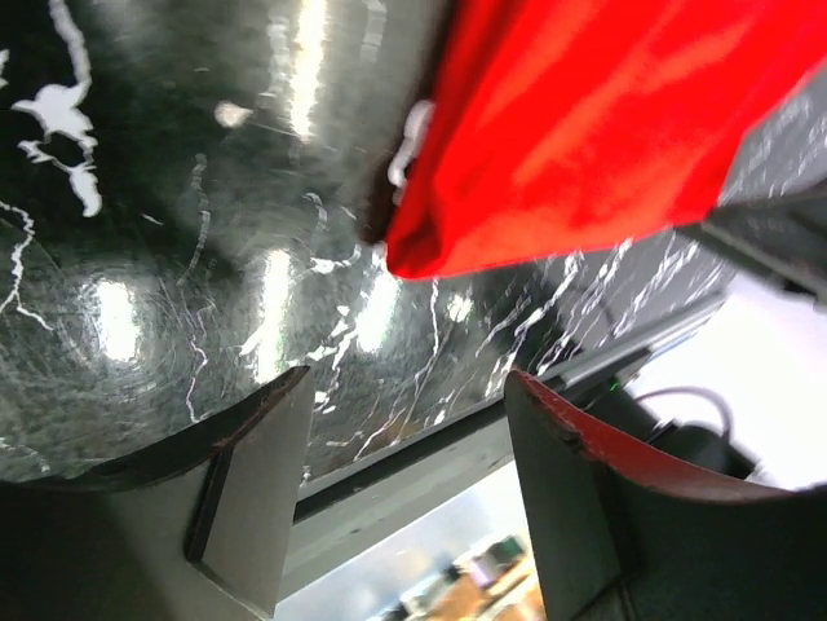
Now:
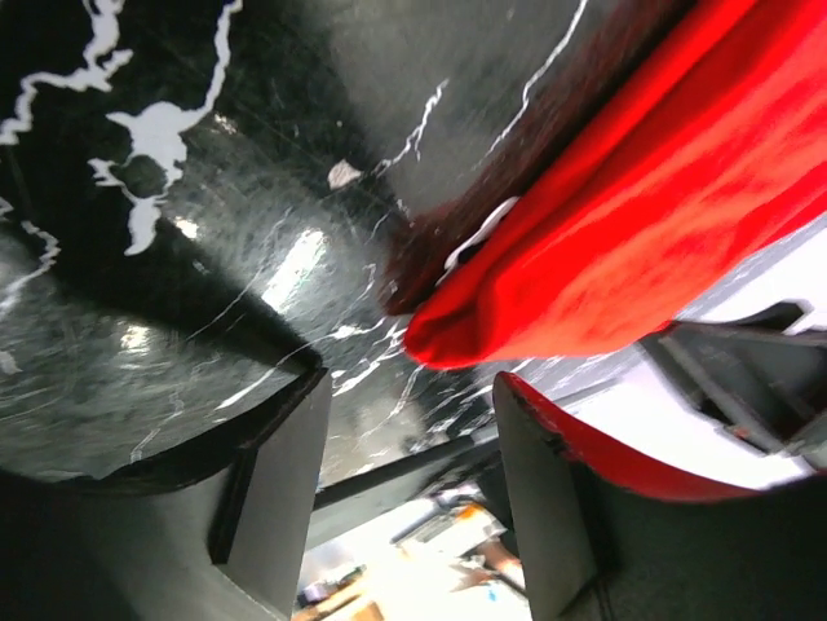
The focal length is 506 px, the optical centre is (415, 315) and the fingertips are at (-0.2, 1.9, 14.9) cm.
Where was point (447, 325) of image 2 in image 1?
[417, 239]
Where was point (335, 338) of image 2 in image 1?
[319, 273]
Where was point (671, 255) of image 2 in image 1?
[644, 120]
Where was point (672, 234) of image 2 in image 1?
[630, 96]
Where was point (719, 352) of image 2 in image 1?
[770, 221]
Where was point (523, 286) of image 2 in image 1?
[465, 180]
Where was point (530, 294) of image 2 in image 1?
[476, 187]
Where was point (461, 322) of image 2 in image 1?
[425, 231]
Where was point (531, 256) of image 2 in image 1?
[454, 148]
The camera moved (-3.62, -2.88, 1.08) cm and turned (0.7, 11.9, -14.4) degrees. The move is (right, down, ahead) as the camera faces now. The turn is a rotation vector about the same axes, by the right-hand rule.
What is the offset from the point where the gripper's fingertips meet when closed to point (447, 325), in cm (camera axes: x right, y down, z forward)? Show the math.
In image 1: (417, 239)
Lens distortion: small
With the camera's turn undone = (417, 239) rotated by (-0.7, -11.9, 14.4) degrees = (330, 234)
Disparity in x = 330 − 447 = -117 px
Pixels from centre = 330 − 415 = -85 px
Depth = (focal length × move right − pixels from centre × move ahead) / disparity = (506 × (-3.62) − (-85) × 1.08) / (-117) = (-1831.72 − (-91.8)) / (-117) = -1739.92 / (-117) = 14.9 cm
Right of the camera = (x − centre x) × depth / focal length = (447 − 415) × 14.9 / 506 = 0.9 cm
Down from the camera = (y − centre y) × depth / focal length = (325 − 315) × 14.9 / 506 = 0.3 cm
From the fingertips = (right, down, depth) − fingertips = (0.9, 0.3, 14.9) − (-0.2, 1.9, 14.9) = (1.1, -1.6, 0.0) cm
If I closed now, would that point be between the fingertips? maybe
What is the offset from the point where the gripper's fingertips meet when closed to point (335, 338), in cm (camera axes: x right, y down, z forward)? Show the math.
In image 1: (319, 273)
Lens distortion: small
With the camera's turn undone = (319, 273) rotated by (-0.7, -11.9, 14.4) degrees = (219, 239)
Disparity in x = 219 − 335 = -116 px
Pixels from centre = 219 − 415 = -196 px
Depth = (focal length × move right − pixels from centre × move ahead) / disparity = (506 × (-3.62) − (-196) × 1.08) / (-116) = (-1831.72 − (-211.68)) / (-116) = -1620.04 / (-116) = 14.0 cm
Right of the camera = (x − centre x) × depth / focal length = (335 − 415) × 14.0 / 506 = -2.2 cm
Down from the camera = (y − centre y) × depth / focal length = (338 − 315) × 14.0 / 506 = 0.6 cm
From the fingertips = (right, down, depth) − fingertips = (-2.2, 0.6, 14.0) − (-0.2, 1.9, 14.9) = (-2.0, -1.3, -0.9) cm
If I closed now, would that point be between the fingertips? maybe
